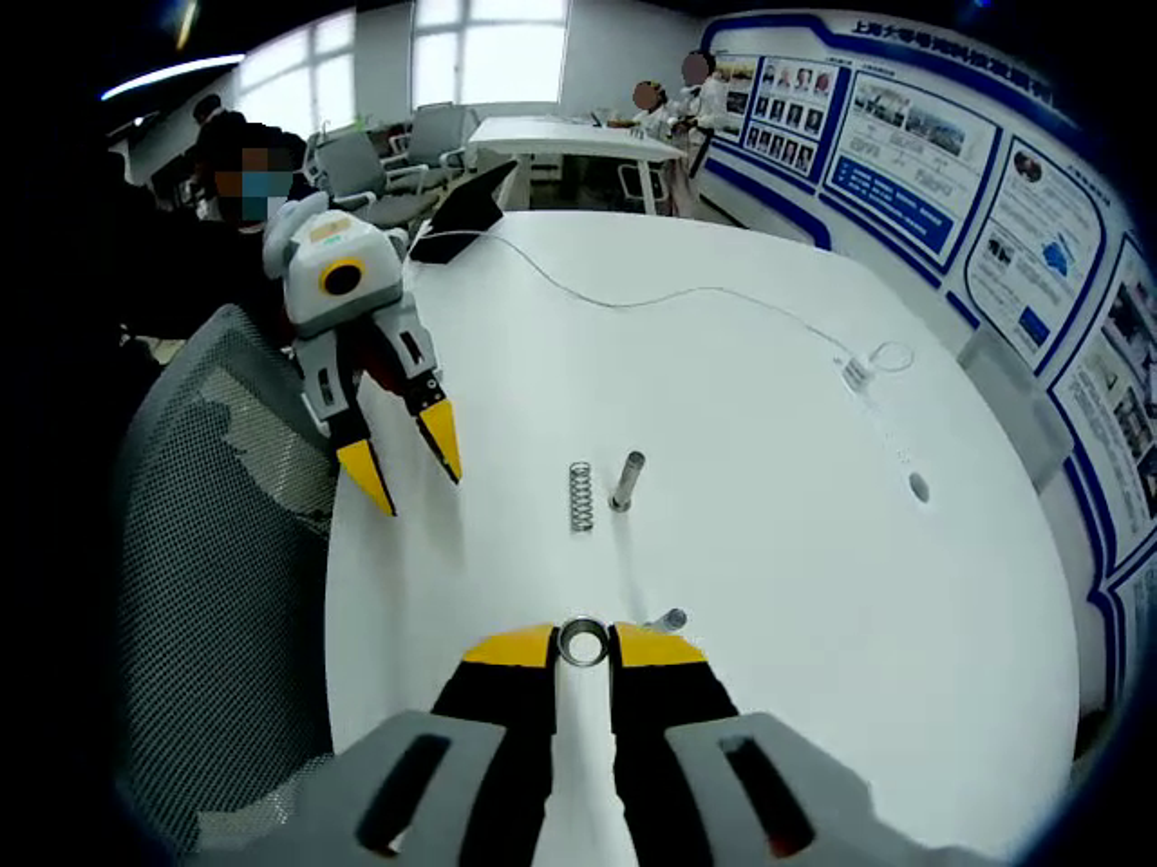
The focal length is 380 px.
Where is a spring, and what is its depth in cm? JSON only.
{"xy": [581, 470], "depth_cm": 28.6}
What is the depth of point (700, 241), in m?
0.629
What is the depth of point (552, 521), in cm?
26.7
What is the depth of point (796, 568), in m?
0.259
